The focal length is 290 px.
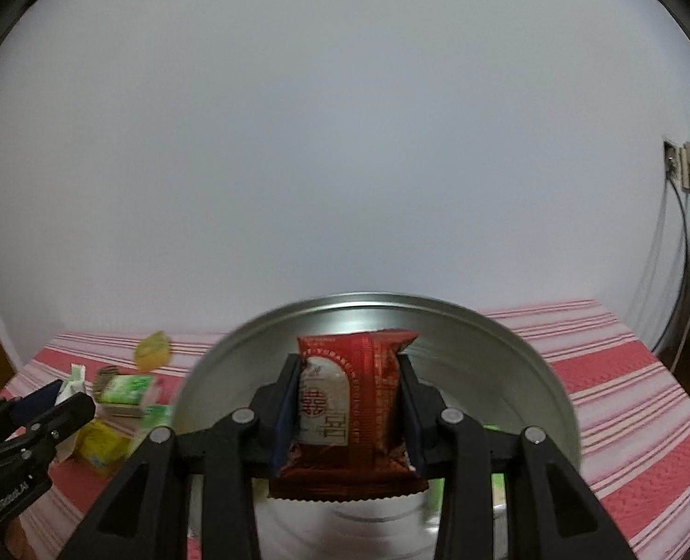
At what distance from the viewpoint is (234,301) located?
0.385 meters

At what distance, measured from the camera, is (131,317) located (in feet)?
1.317

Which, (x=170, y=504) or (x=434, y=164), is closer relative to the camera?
(x=170, y=504)

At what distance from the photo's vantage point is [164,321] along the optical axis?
0.400 meters

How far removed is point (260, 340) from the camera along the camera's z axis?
9.20 inches

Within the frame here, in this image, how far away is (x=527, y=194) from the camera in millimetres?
315

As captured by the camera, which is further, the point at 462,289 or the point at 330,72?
the point at 462,289

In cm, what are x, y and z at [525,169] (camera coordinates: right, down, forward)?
(24.2, -15.4, 30.1)

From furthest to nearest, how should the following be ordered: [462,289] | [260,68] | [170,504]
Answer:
[462,289], [260,68], [170,504]

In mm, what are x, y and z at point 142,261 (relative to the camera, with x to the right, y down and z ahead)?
(-326, -35, 367)

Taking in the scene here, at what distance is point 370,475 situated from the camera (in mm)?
77

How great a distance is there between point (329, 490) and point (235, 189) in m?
0.345

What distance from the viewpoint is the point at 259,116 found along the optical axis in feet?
0.945

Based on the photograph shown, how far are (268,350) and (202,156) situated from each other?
0.265m

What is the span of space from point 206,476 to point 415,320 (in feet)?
0.722

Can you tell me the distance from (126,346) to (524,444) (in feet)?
1.749

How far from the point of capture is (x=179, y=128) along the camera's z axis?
288 mm

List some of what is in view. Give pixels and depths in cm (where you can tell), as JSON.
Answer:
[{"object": "dark red snack packet", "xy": [349, 405], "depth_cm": 8.9}, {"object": "open metal tin", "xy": [531, 377]}]
